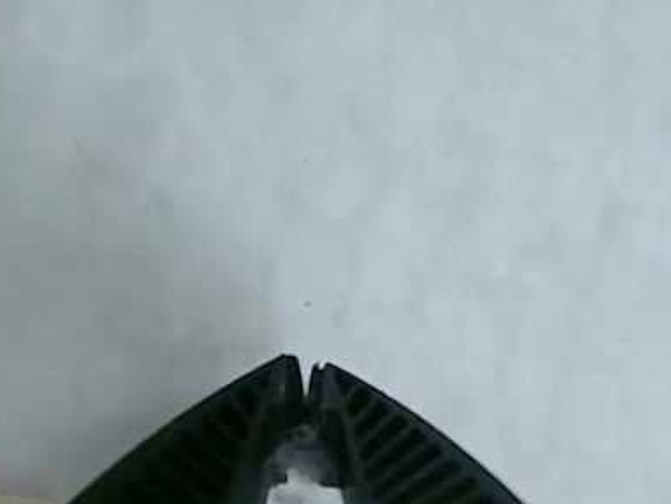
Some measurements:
(1) What is the distance between the spot at pixel [553, 195] and the spot at pixel [390, 258], measured point to point (cm)? Roughly is fine. Don't use digits.
Solution: four centimetres
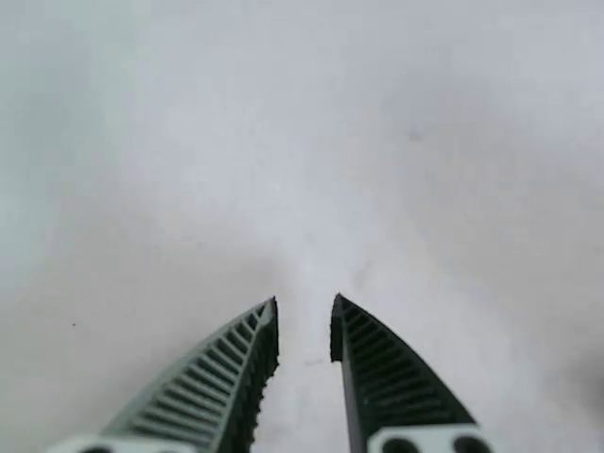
(2) What is the distance between the spot at pixel [46, 429] and the spot at pixel [260, 188], measured point to point (cm)? Roughly is fine. Don't use digits.
Solution: eleven centimetres
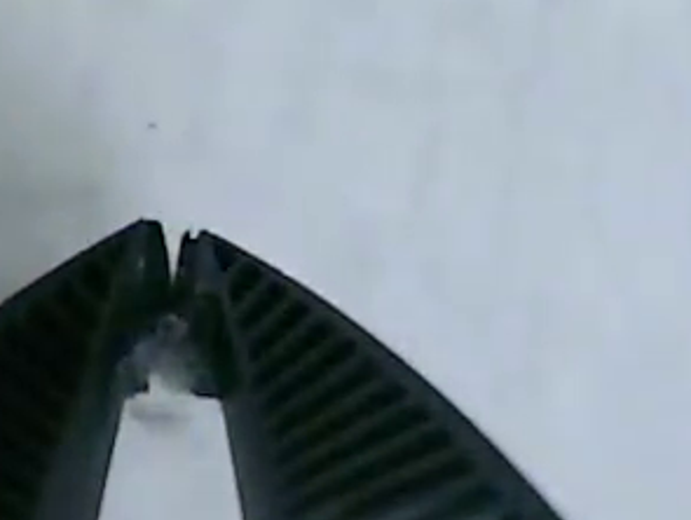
(3) What is the distance between the spot at pixel [1, 432] and the spot at pixel [392, 279], measured point to point (cm)? Roughly is fine. Don't use digits.
Solution: nine centimetres
